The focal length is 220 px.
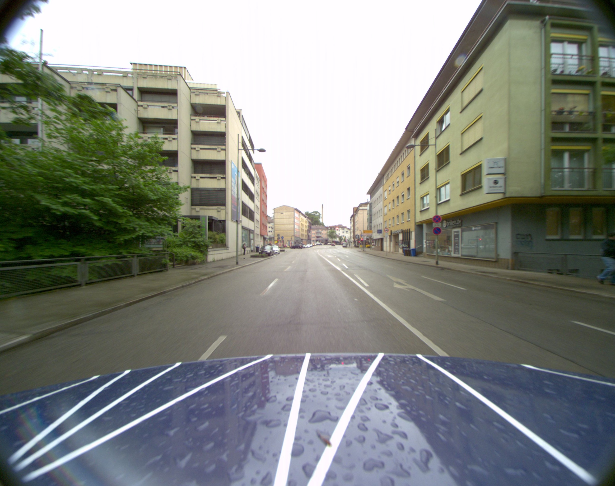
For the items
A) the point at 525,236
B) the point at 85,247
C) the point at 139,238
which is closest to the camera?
the point at 85,247

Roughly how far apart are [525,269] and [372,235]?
43.2 m

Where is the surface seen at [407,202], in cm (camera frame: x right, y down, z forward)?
(1319, -570, 2885)

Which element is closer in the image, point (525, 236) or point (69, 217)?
point (69, 217)

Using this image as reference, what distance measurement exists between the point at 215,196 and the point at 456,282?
892 inches

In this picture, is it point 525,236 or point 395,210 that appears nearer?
point 525,236

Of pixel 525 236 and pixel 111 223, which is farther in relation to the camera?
pixel 525 236

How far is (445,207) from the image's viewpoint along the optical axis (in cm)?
1691

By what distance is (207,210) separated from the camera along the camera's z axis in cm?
2312

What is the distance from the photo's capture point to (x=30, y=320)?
15.1 ft

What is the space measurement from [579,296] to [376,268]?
888cm

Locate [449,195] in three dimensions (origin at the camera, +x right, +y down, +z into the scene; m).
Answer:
(11.13, -3.90, 17.06)

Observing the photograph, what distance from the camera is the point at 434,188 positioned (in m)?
19.0

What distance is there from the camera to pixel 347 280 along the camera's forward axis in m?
9.67

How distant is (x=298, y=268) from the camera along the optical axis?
49.8 ft

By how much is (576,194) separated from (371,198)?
4823 centimetres

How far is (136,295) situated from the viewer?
6978mm

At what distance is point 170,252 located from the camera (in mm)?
14731

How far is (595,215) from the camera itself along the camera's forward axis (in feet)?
39.4

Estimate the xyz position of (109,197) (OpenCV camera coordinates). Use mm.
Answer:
(-8935, -2134, 9688)

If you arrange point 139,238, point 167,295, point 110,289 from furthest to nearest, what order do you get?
point 139,238 → point 110,289 → point 167,295

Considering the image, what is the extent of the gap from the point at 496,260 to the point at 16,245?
76.5 feet

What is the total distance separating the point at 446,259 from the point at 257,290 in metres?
17.8
